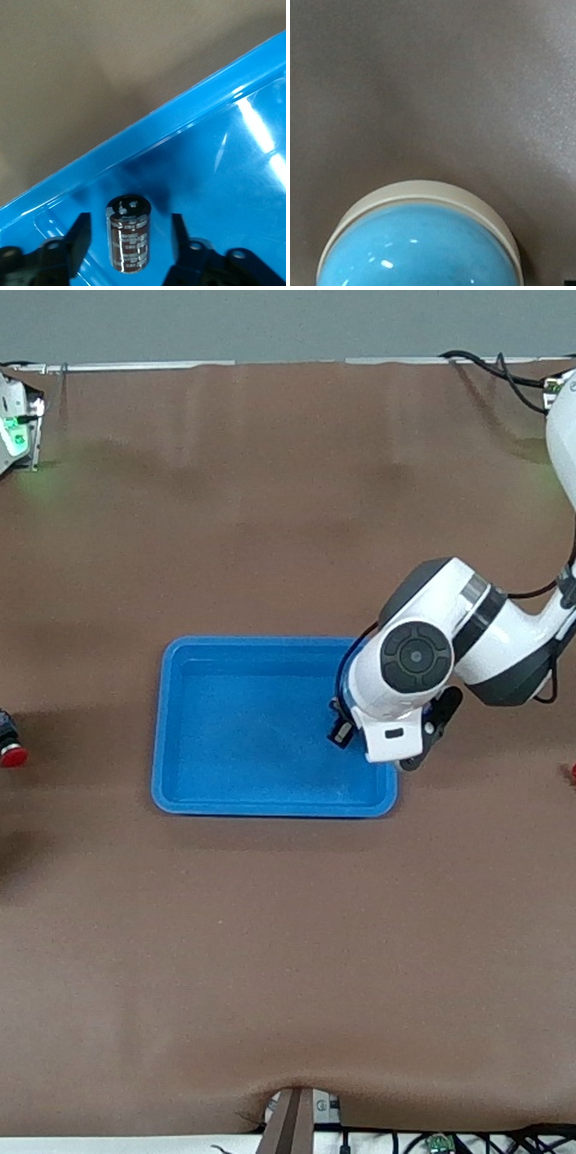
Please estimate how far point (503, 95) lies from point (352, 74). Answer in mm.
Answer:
Approx. 46 mm.
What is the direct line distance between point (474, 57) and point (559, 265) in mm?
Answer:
Approx. 71 mm.
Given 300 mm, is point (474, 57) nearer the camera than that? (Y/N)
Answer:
Y.
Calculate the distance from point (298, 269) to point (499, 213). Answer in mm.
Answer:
Approx. 69 mm.
